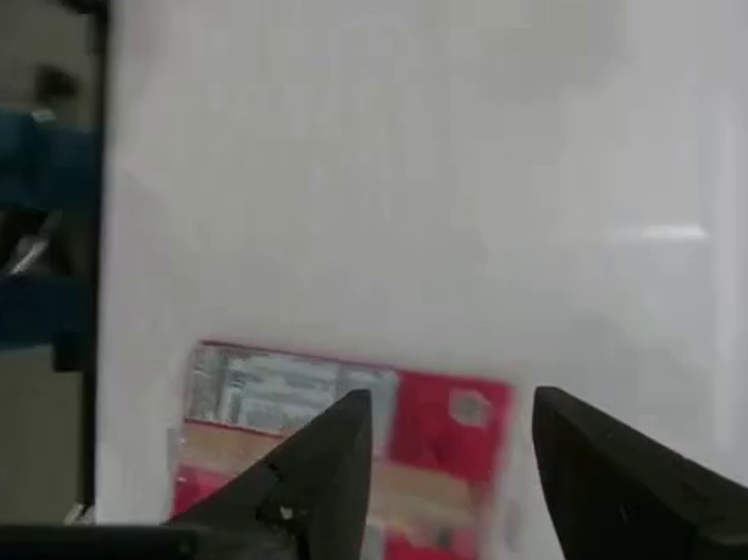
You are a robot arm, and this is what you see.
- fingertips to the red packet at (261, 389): 18.9 centimeters
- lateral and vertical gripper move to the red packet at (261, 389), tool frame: 7.8 centimeters to the left, then 7.8 centimeters down
